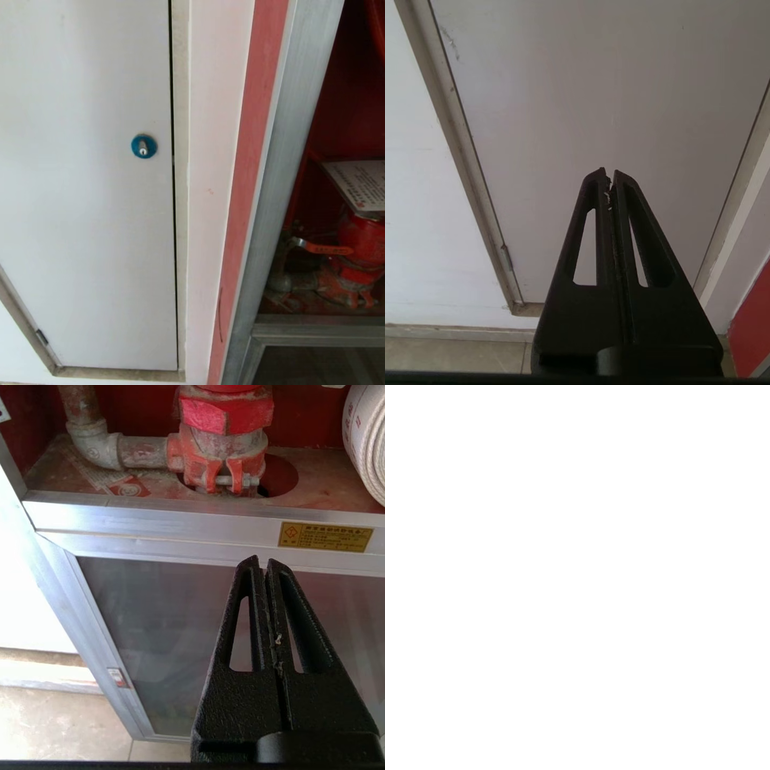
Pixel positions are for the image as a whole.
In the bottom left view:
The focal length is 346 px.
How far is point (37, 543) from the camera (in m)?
0.400
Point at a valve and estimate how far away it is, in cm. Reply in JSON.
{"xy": [224, 418], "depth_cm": 32.0}
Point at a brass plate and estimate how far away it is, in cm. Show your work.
Position in the image: (324, 536)
Edge pixels: (280, 534), (369, 540)
Apparent size = sqrt((369 - 280)**2 + (540 - 534)**2) = 89 px
True size ~ 9.3 cm
Distance from the camera = focal length * true size / apparent size = 346 * 9.3 / 89 = 36.2 cm
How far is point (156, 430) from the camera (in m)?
0.464
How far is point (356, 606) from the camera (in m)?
0.449
